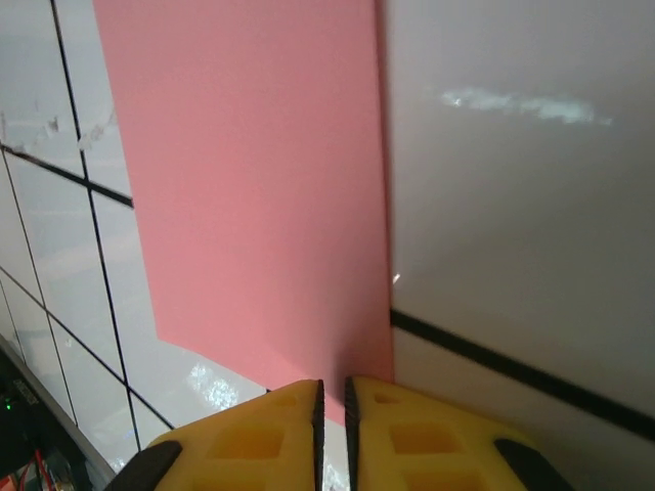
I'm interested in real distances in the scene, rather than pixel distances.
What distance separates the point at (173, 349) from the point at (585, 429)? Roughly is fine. 13 centimeters.
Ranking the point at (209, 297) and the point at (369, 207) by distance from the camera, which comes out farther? The point at (209, 297).
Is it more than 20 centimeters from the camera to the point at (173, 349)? No.
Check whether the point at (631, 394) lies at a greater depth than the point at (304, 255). No.
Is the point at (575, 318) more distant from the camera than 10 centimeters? No.
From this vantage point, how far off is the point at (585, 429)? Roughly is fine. 6 centimeters.
